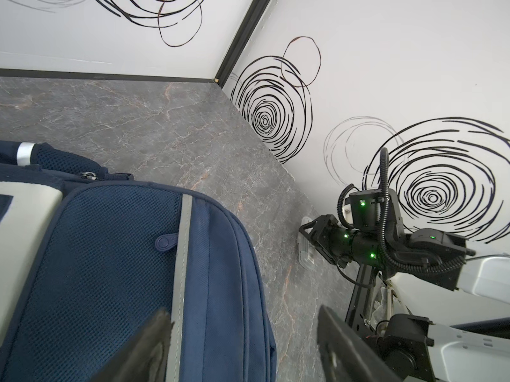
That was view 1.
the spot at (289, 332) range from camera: 39.0 cm.
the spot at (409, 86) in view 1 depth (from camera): 51.7 cm.
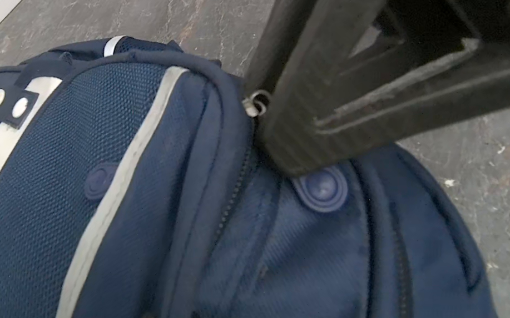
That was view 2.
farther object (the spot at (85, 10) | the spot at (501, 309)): The spot at (85, 10).
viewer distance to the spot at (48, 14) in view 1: 34.4 cm.
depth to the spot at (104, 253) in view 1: 17.2 cm.
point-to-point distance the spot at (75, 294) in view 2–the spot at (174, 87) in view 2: 6.5 cm.
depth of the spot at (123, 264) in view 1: 17.4 cm.
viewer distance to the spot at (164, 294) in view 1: 17.7 cm.
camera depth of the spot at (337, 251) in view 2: 10.6 cm.
